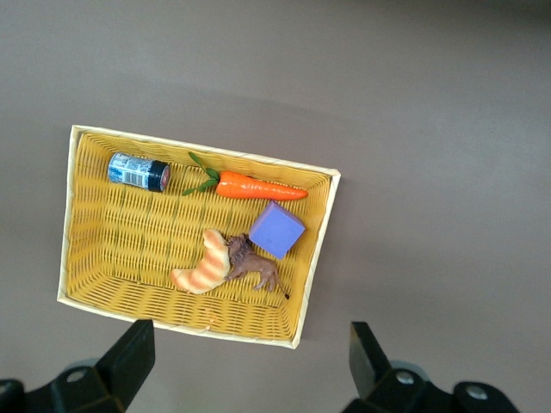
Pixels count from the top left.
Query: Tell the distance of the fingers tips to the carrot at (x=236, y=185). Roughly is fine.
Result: 37cm
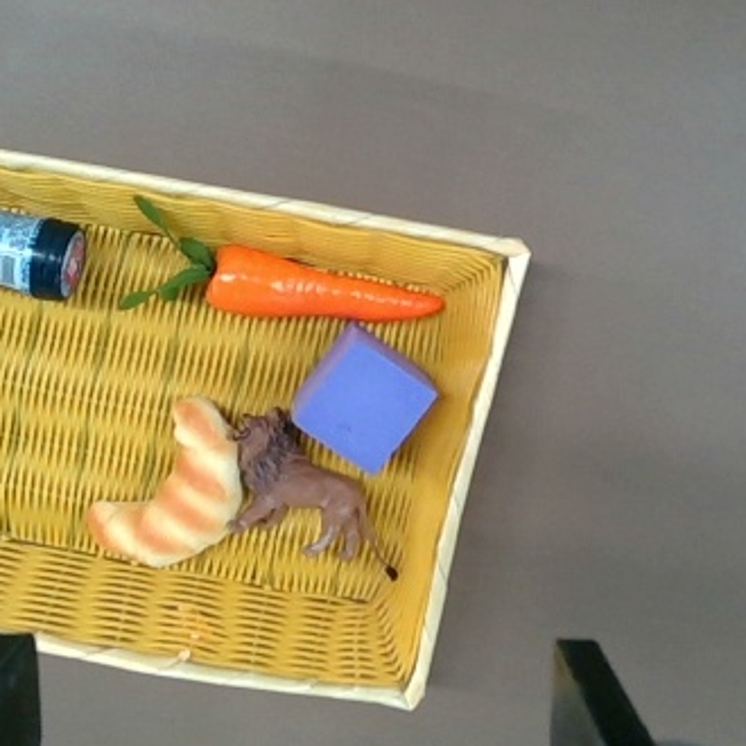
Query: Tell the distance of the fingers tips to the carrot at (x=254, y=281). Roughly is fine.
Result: 38cm
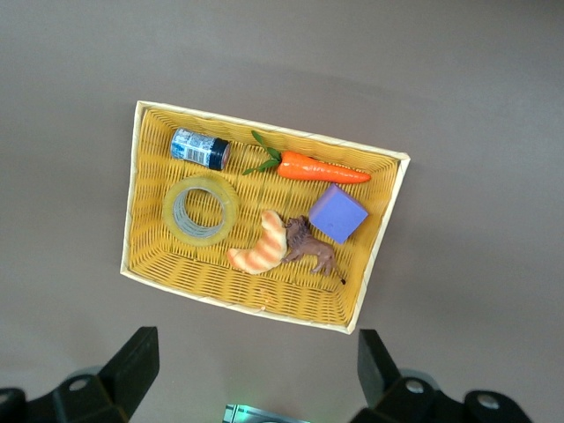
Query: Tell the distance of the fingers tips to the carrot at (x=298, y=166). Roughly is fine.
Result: 38cm
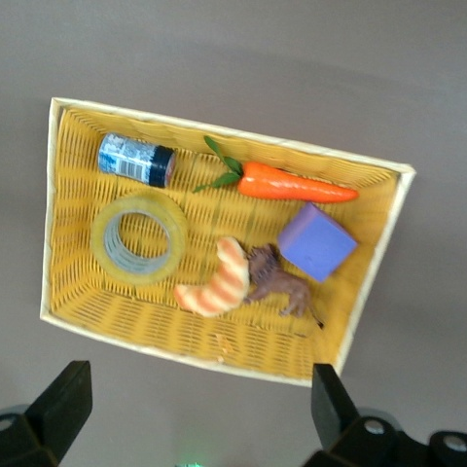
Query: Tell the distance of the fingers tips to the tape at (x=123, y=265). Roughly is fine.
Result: 33cm
